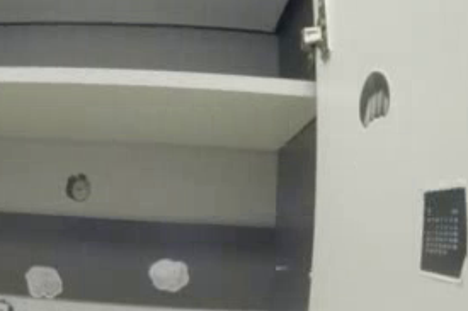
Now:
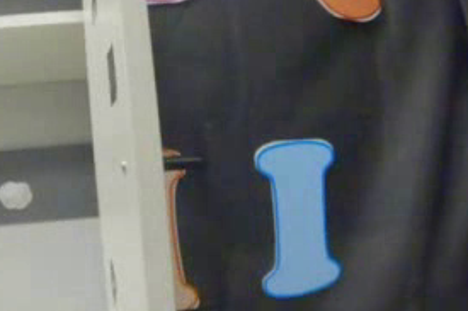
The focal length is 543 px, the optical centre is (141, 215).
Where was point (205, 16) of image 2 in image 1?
hidden
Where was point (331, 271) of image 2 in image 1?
out of view
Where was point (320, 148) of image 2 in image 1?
out of view
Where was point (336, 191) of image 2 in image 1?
out of view
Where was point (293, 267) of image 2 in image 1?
out of view
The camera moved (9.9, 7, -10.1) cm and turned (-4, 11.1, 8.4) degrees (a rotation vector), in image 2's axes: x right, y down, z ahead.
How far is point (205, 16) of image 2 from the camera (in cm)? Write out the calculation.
Match in image 1: hidden, so can't triangulate
Estimated depth ~ 87.6 cm
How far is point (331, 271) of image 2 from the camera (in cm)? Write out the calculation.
Match in image 1: out of view, so can't triangulate
Estimated depth ~ 95.1 cm
